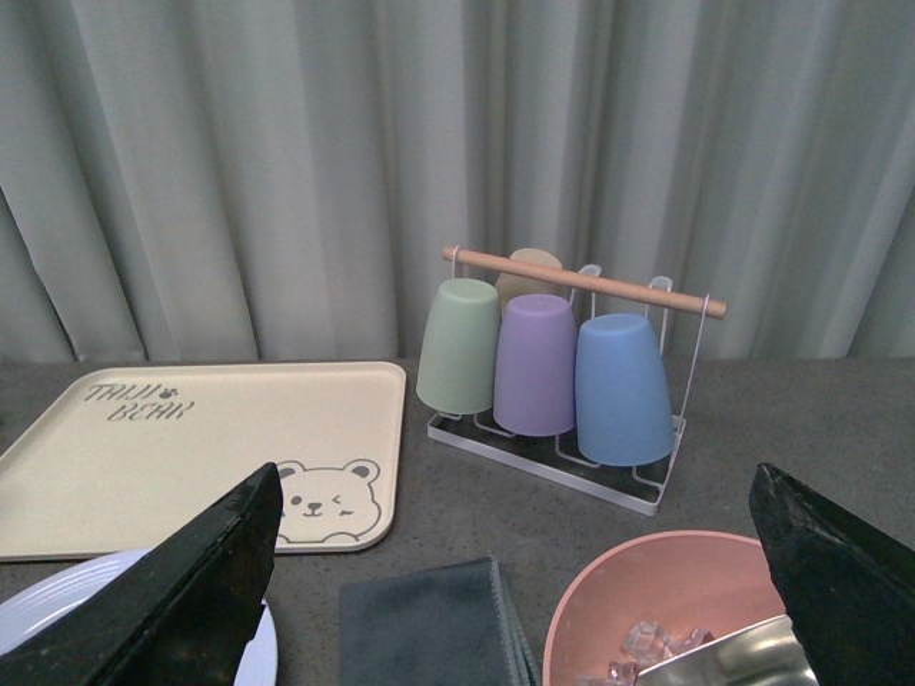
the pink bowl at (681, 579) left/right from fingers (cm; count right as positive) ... 12.9
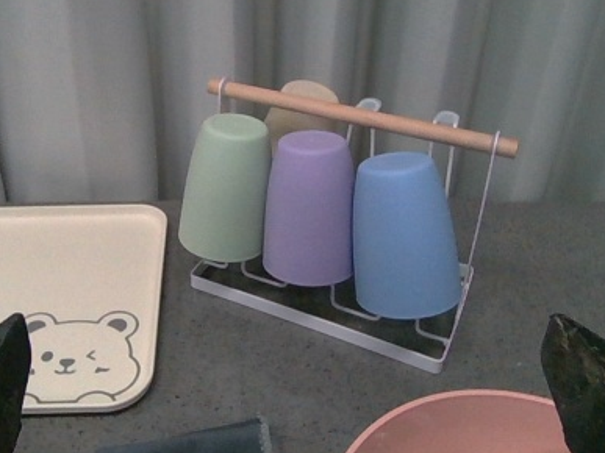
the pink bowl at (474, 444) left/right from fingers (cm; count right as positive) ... 13.3
